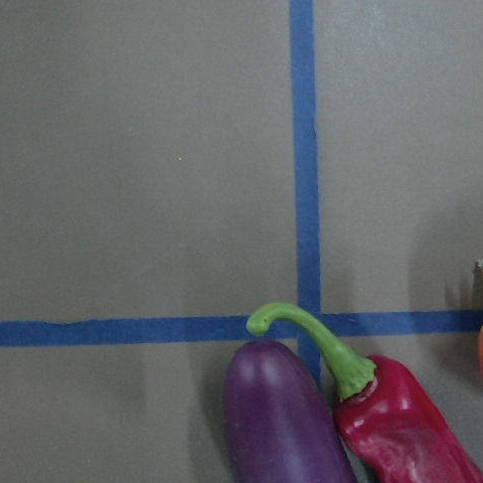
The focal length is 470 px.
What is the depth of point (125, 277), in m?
0.184
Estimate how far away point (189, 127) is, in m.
0.187
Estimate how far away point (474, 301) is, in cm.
20.7
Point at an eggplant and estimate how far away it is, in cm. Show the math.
Location: (282, 438)
Endpoints: (223, 411), (328, 411)
Size in pixels = 328 − 223 = 105 px
Real size ≈ 3.7 cm
Depth = focal length × real size / size in pixels = 470 × 3.7 / 105 = 16.6 cm
